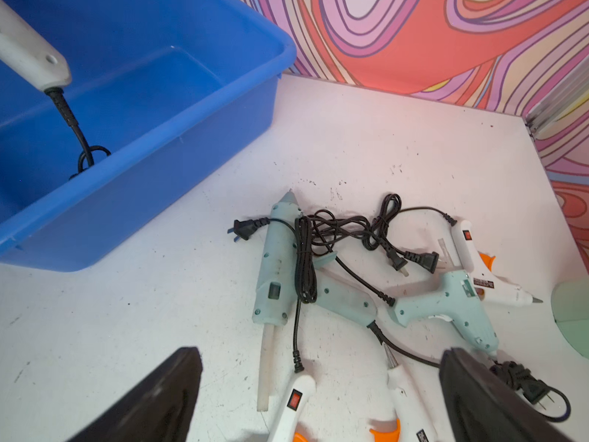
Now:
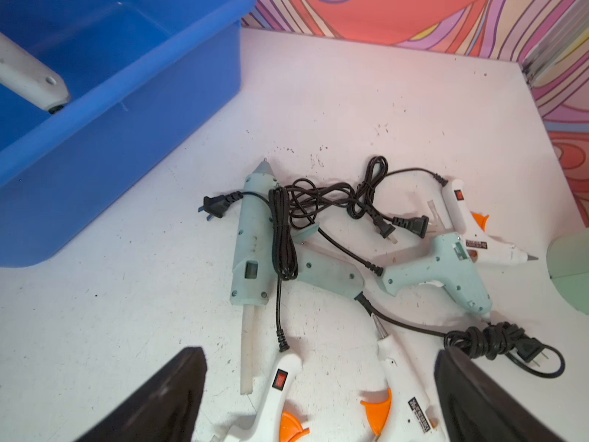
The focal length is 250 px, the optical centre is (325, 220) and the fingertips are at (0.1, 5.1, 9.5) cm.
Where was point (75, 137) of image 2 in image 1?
[138, 164]
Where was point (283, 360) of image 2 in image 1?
[298, 381]
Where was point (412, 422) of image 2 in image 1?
out of view
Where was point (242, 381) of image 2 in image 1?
[259, 398]
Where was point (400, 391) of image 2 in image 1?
[408, 422]
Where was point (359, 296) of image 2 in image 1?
[371, 324]
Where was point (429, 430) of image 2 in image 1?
out of view
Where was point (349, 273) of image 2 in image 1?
[364, 301]
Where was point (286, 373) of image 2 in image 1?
[301, 394]
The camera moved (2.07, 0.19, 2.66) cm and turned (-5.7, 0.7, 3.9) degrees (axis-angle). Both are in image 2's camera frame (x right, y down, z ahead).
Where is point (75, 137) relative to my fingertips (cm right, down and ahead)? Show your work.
In image 1: (138, 164)
Lens distortion: small
With the camera's turn undone = (138, 164) rotated by (5.7, -0.7, -3.9) degrees = (124, 150)
Shift in x = 124 - 75 = 49 px
Pixels from centre = 124 - 325 = -201 px
Depth = (focal length × move right - pixels from centre × move ahead) / shift = (250 × 2.07 - (-201) × 2.66) / 49 = (517.5 - (-534.66)) / 49 = 1052.16 / 49 = 21.5 cm
Right of the camera ≈ -21.5 cm
Down from the camera ≈ -6.7 cm
Offset = (right, down, depth) - fingertips = (-21.5, -6.7, 21.5) - (0.1, 5.1, 9.5) = (-21.6, -11.8, 12.0) cm
Would the fingertips close on that exact spot? no
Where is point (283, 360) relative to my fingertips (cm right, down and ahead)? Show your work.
In image 1: (298, 381)
Lens distortion: small
With the camera's turn undone = (298, 381) rotated by (5.7, -0.7, -3.9) degrees = (306, 349)
Shift in x = 306 - 283 = 23 px
Pixels from centre = 306 - 325 = -19 px
Depth = (focal length × move right - pixels from centre × move ahead) / shift = (250 × 2.07 - (-19) × 2.66) / 23 = (517.5 - (-50.54)) / 23 = 568.04 / 23 = 24.7 cm
Right of the camera ≈ -4.1 cm
Down from the camera ≈ 12.9 cm
Offset = (right, down, depth) - fingertips = (-4.1, 12.9, 24.7) - (0.1, 5.1, 9.5) = (-4.2, 7.8, 15.2) cm
Would the fingertips close on that exact spot? no
